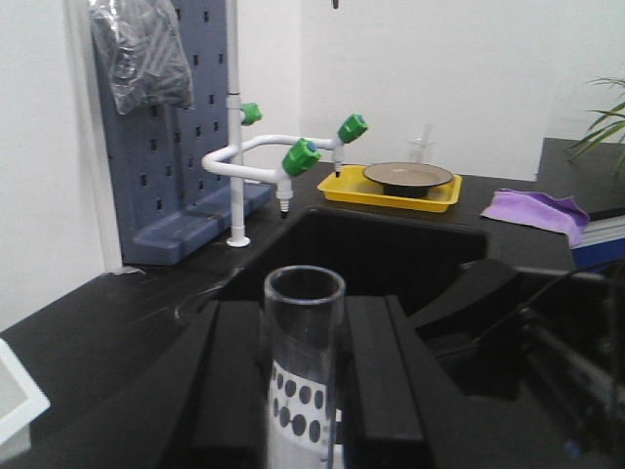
**Which one is less deep in the scene, the spot at (187, 255) or the spot at (32, 242)?**
the spot at (32, 242)

**The spot at (330, 124) is how far from the camera? Use inches.**
about 59.7 inches

**Which is at less depth: the spot at (258, 43) or the spot at (119, 326)?**
the spot at (119, 326)

**Find the distance between the spot at (128, 128) and the camera. Use inches.**
about 31.3 inches

**distance camera the spot at (329, 317)
Use inches.**
about 4.3 inches

